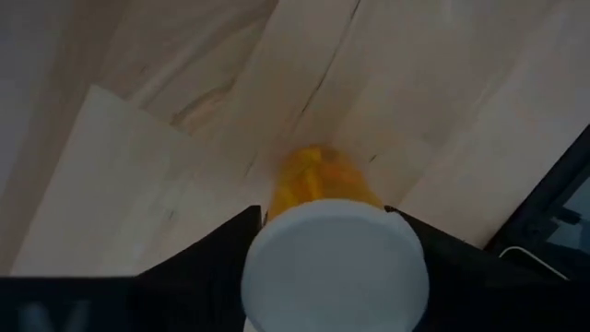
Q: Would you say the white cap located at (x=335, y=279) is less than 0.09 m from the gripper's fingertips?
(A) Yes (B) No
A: (A)
